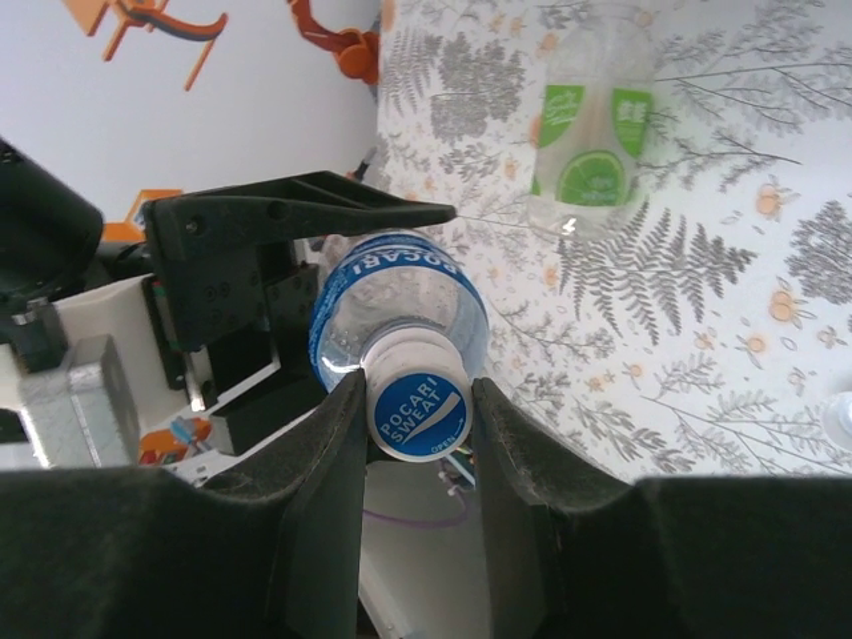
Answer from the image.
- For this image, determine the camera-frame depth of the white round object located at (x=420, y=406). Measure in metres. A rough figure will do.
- 0.13 m.
